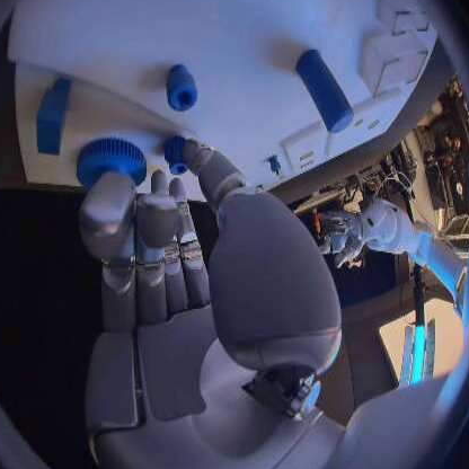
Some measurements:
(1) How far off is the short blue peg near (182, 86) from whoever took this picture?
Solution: Somewhere near 5.0 centimeters.
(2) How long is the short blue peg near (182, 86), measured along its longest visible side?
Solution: It's about 1.8 centimeters long.
